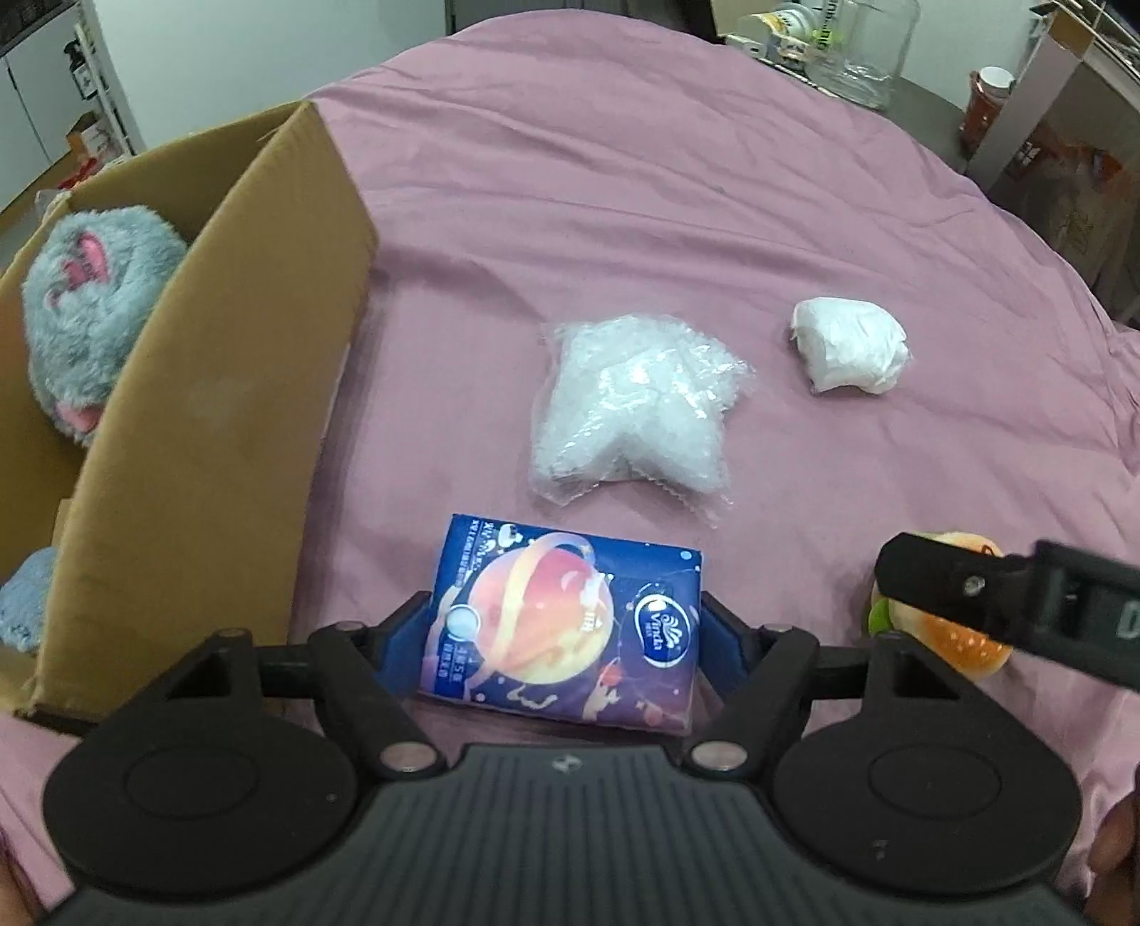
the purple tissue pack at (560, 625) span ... 6.3 cm
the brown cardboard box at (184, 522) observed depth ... 9.1 cm
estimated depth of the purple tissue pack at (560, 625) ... 11.7 cm
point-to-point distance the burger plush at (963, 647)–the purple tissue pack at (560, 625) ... 11.7 cm
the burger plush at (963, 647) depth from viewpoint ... 11.5 cm
